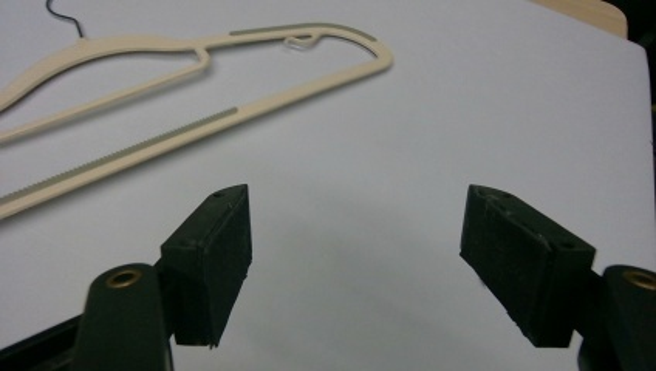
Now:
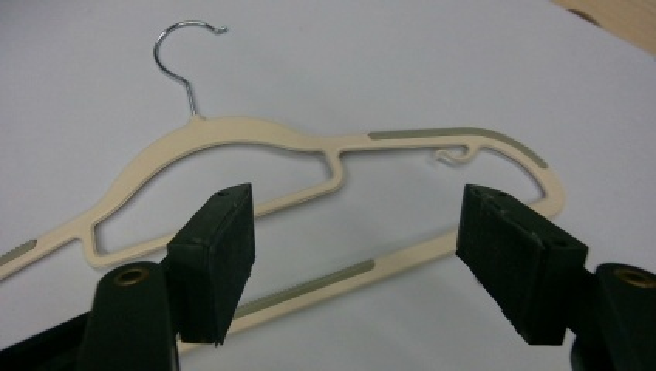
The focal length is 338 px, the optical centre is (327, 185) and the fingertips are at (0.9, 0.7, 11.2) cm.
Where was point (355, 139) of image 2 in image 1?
[218, 37]
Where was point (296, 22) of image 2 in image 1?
out of view
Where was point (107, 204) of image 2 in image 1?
[1, 100]
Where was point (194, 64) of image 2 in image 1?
[81, 8]
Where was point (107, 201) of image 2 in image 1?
[1, 98]
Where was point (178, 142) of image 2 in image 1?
[66, 56]
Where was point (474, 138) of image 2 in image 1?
[315, 29]
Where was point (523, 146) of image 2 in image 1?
[356, 30]
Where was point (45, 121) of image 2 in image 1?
out of view
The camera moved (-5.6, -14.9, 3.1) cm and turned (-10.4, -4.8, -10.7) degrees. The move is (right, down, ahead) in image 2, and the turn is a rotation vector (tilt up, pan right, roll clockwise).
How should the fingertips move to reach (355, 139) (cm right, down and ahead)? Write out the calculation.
Same point in image 1: (218, 37)
Lens distortion: small
Without the rotation = (218, 37) rotated by (10.4, 4.8, 10.7) degrees = (276, -56)
Shift in y = -56 - 139 = -195 px
Pixels from centre = -56 - 185 = -241 px
Depth = (focal length * move down - pixels from centre * move ahead) / shift = (338 * (-14.9) - (-241) * 3.1) / (-195) = (-5036.2 - (-747.1)) / (-195) = -4289.1 / (-195) = 22.0 cm
Right of the camera = (x - centre x) * depth / focal length = (355 - 327) * 22.0 / 338 = 1.8 cm
Down from the camera = (y - centre y) * depth / focal length = (139 - 185) * 22.0 / 338 = -3.0 cm
From the fingertips = (right, down, depth) - fingertips = (1.8, -3.0, 22.0) - (0.9, 0.7, 11.2) = (0.9, -3.7, 10.8) cm
Would the fingertips close on that exact spot? no
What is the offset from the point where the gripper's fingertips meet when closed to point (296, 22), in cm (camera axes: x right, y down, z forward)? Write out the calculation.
Same point in image 1: out of view, so can't triangulate
Depth by eye: about 24.5 cm
Right of the camera = (x - centre x) * depth / focal length = (296 - 327) * 24.5 / 338 = -2.2 cm
Down from the camera = (y - centre y) * depth / focal length = (22 - 185) * 24.5 / 338 = -11.8 cm
From the fingertips = (right, down, depth) - fingertips = (-2.2, -11.8, 24.5) - (0.9, 0.7, 11.2) = (-3.1, -12.5, 13.3) cm
Would the fingertips close on that exact spot? no
